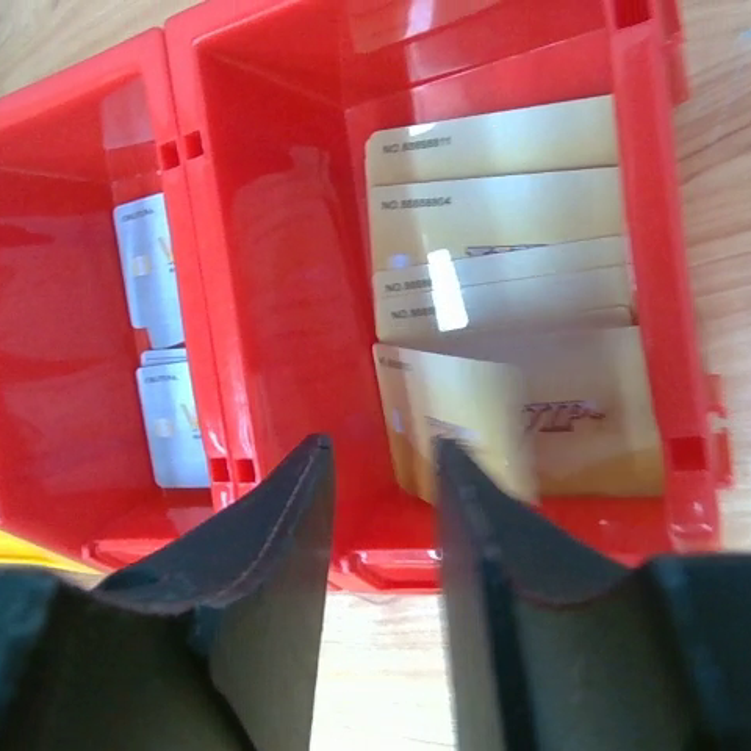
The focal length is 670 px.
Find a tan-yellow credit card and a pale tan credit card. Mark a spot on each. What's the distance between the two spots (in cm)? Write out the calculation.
Tan-yellow credit card: pixel (551, 136), depth: about 20.7 cm
Pale tan credit card: pixel (463, 391), depth: about 21.4 cm
Difference in the image plane: about 8.3 cm
Depth difference = 21.4 - 20.7 = 0.7 cm
Distance = sqrt(difference in the image plane^2 + depth difference^2) = sqrt(8.3^2 + 0.7^2) = 8.3 cm
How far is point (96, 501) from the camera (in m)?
0.28
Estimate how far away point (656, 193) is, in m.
0.13
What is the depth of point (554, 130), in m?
0.21
